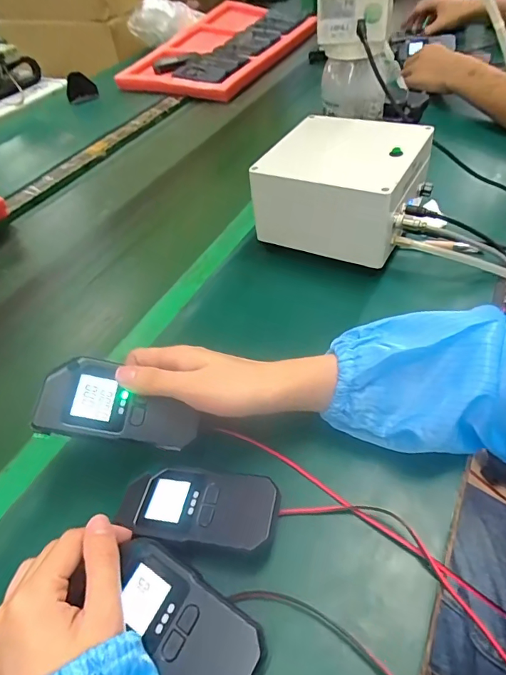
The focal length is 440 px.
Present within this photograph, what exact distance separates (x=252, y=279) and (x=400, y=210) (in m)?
0.18

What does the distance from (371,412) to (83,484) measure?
23.4cm

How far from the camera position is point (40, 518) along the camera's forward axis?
33.4cm

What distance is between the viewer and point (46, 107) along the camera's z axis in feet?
3.25

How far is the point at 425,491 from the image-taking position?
334 millimetres

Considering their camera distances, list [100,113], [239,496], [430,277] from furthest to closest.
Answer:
[100,113]
[430,277]
[239,496]

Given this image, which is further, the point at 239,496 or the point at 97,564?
the point at 239,496

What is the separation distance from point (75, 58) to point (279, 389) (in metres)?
1.31

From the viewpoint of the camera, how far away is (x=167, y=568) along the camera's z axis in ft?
0.92

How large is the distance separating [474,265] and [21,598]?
47.1 centimetres

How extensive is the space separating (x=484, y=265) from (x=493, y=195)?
0.14 meters

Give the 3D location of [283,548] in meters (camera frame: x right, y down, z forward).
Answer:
(0.022, 0.150, 0.314)

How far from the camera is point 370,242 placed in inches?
18.09

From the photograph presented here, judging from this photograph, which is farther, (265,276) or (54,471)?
(265,276)

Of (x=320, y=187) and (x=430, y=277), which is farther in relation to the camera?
(x=430, y=277)

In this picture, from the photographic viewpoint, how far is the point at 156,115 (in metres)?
0.91

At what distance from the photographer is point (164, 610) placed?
0.881 feet

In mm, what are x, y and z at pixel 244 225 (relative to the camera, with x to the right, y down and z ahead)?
(-11, -144, 564)

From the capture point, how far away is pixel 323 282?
19.84 inches

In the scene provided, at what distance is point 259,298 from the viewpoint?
504 mm

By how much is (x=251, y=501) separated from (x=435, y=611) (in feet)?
0.44

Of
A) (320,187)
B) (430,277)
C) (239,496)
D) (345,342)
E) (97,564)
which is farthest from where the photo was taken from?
(430,277)

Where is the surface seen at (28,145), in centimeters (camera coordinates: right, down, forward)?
(-45.0, -38.4, 88.4)
